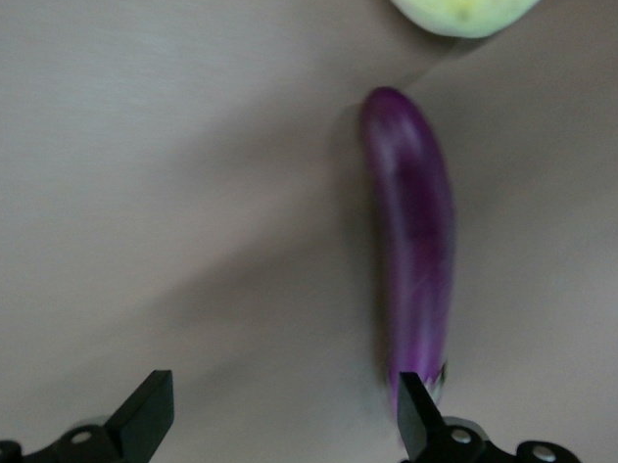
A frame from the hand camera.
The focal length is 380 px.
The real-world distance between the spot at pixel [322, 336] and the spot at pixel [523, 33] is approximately 8.6 inches.
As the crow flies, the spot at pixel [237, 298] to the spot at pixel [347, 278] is 2.8 inches.
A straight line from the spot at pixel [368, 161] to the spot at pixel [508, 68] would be 3.9 inches long.
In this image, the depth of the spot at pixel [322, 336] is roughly 10.1 inches.
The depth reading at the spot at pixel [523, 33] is 8.3 inches.
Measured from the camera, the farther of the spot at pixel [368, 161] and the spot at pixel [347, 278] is the spot at pixel [347, 278].
